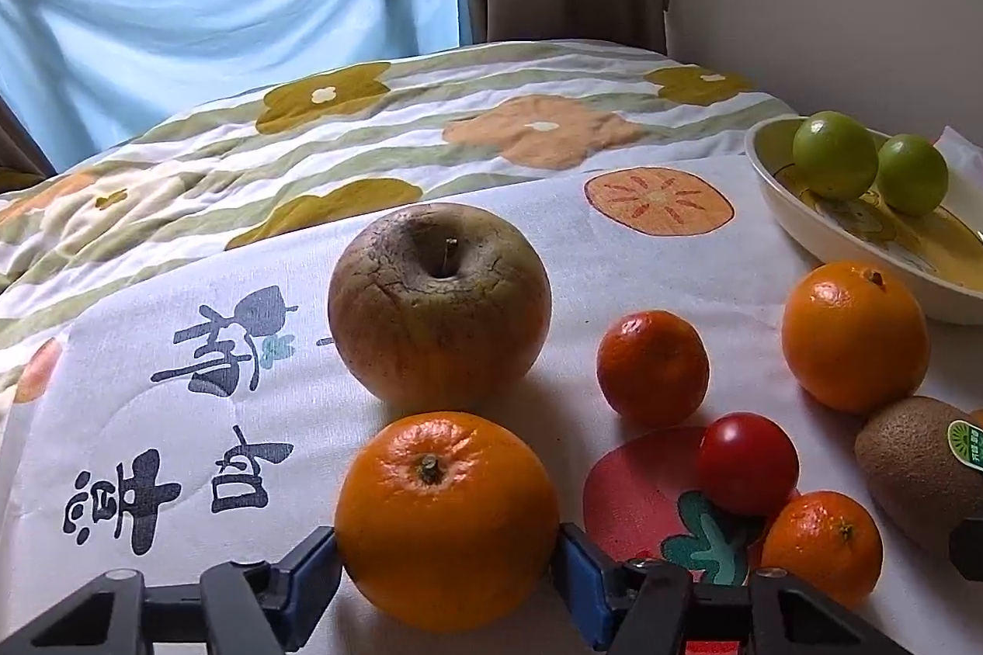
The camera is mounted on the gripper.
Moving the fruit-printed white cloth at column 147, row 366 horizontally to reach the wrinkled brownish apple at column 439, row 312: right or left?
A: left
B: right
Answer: B
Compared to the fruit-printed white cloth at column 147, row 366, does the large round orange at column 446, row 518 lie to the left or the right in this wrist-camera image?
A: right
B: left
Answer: A
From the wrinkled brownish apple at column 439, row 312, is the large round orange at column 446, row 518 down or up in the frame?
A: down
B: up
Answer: A
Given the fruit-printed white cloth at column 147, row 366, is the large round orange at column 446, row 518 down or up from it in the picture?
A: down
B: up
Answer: A
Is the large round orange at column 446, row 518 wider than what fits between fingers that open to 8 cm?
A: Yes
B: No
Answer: B
